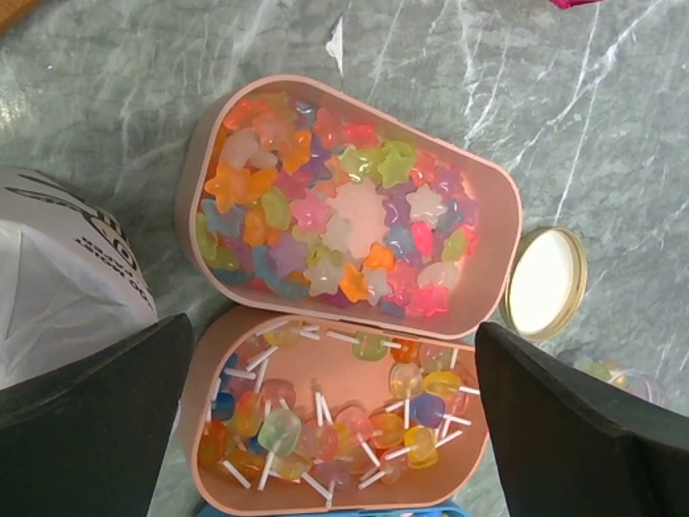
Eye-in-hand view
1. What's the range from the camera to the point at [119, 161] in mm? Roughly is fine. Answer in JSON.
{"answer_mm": 229}
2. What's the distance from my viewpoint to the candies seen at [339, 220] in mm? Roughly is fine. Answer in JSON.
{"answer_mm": 268}
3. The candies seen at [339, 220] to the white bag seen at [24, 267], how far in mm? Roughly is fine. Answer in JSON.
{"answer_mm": 166}
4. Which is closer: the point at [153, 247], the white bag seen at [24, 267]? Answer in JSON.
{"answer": "white bag seen at [24, 267]"}
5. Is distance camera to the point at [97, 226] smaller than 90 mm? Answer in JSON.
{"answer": false}
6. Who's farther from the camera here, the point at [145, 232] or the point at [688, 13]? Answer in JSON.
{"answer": "point at [688, 13]"}
